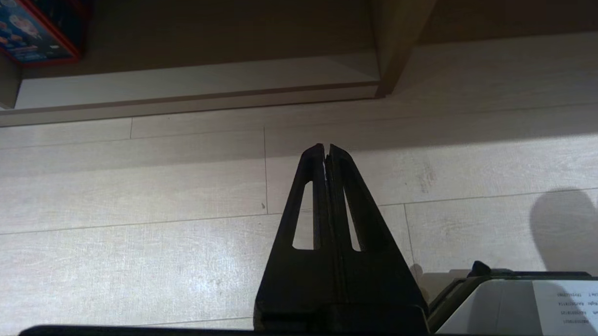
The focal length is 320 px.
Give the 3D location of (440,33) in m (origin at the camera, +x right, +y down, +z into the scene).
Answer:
(0.350, -0.333, 0.781)

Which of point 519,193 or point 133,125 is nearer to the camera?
point 519,193

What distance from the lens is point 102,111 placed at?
2.272 feet

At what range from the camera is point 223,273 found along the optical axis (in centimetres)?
63.2

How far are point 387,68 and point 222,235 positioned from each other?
47.5cm

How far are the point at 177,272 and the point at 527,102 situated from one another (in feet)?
2.81

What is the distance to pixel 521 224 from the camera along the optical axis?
2.133ft

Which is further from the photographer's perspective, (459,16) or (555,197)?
(459,16)

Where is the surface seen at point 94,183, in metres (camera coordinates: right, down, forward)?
(-0.450, 0.034, 0.692)

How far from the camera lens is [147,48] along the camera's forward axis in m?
0.70

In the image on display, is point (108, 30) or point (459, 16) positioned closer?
point (108, 30)

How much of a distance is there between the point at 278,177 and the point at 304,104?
0.18 metres

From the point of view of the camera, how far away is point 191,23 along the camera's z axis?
28.13 inches

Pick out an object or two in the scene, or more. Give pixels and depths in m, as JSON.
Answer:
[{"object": "brown panel", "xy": [394, 44], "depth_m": 0.572}, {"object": "shoe shelf", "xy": [194, 82], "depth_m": 0.675}, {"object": "red box", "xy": [29, 28], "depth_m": 0.597}]

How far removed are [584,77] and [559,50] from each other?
0.277 feet

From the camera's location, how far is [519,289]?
38.5cm

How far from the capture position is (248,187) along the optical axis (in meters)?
0.68

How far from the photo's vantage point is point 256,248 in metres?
0.65
